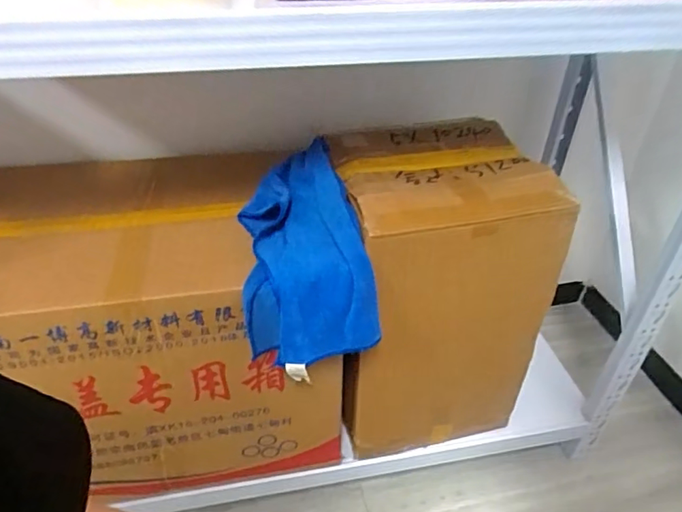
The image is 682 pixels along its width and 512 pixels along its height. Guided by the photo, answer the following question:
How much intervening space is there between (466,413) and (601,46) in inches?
24.94

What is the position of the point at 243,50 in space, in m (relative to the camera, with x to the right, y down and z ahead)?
(-0.093, -0.196, 0.496)

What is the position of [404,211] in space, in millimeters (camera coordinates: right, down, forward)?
(85, -60, 701)

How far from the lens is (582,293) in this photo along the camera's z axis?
1.548 meters

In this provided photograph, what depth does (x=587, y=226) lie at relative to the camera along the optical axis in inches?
55.43

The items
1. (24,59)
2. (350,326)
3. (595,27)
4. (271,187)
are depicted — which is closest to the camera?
(24,59)

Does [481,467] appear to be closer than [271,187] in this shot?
No

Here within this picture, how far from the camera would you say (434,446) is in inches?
39.93

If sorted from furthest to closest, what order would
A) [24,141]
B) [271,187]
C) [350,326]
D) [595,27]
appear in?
1. [24,141]
2. [271,187]
3. [350,326]
4. [595,27]

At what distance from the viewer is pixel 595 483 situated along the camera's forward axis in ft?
3.680

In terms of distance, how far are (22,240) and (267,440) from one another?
1.604ft

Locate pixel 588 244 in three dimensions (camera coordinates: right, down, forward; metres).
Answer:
(0.684, -0.033, 1.443)

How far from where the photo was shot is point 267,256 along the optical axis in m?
0.728

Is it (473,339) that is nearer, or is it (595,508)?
(473,339)

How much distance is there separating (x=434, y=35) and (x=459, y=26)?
0.027m

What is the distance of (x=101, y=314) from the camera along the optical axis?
0.659 meters

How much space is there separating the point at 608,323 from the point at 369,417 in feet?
3.223

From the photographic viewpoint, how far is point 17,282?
2.180ft

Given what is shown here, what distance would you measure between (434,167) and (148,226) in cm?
44.5

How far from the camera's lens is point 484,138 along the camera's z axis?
0.885 metres

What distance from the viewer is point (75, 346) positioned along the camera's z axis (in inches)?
26.66

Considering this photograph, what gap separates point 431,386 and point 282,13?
63.6cm

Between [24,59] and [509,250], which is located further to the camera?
[509,250]
